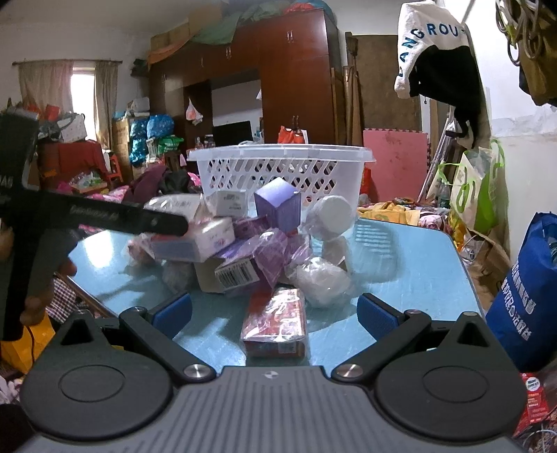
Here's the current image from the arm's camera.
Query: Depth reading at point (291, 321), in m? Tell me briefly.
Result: From the lens, point (291, 321) is about 0.169 m away.
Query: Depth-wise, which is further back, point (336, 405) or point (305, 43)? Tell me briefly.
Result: Out of point (336, 405) and point (305, 43), the one further from the camera is point (305, 43).
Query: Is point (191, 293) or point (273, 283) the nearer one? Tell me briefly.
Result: Point (191, 293) and point (273, 283) differ in depth, and the closer of them is point (273, 283).
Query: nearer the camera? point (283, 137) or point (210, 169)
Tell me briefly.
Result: Checking point (283, 137) against point (210, 169), the one with less depth is point (210, 169).
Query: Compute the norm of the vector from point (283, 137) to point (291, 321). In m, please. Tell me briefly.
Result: The direct distance between point (283, 137) and point (291, 321) works out to 2.530 m.
